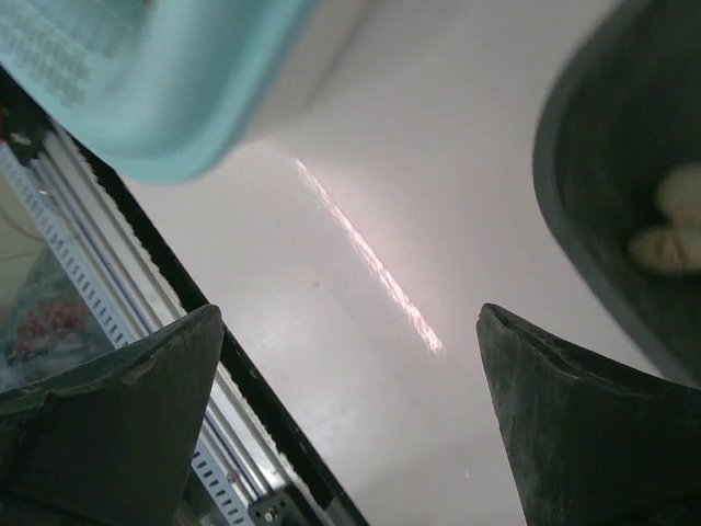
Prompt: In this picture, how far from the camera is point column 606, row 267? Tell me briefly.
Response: I'd estimate 172 mm.

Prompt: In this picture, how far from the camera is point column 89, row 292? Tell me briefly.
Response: I'd estimate 453 mm.

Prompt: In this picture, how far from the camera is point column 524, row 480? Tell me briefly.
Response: I'd estimate 110 mm.

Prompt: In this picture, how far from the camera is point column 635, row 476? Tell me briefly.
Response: I'd estimate 67 mm.

